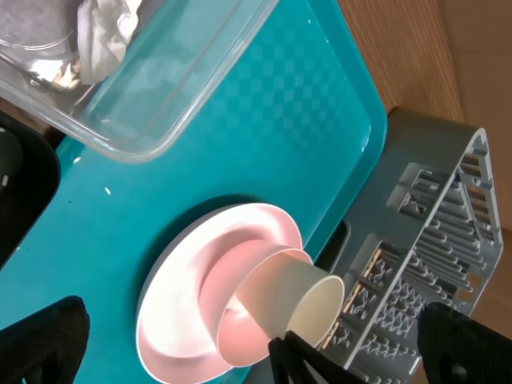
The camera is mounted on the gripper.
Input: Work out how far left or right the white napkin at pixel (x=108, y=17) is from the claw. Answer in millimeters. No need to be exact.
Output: left by 70 millimetres
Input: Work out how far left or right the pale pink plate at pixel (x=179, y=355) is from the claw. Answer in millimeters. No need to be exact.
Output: left by 70 millimetres
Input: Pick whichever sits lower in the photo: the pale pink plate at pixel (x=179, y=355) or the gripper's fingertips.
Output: the pale pink plate at pixel (x=179, y=355)
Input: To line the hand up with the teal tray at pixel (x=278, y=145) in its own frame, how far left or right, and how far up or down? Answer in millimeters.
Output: right by 23 millimetres, down by 33 millimetres
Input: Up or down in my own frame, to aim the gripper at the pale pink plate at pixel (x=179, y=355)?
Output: down
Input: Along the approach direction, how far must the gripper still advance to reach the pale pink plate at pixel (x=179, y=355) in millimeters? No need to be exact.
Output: about 154 millimetres
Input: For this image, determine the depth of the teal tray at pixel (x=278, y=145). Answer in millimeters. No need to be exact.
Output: about 328 millimetres
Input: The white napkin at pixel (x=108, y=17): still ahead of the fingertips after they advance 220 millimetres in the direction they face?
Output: no
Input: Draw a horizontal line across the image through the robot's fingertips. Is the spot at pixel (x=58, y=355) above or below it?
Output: below
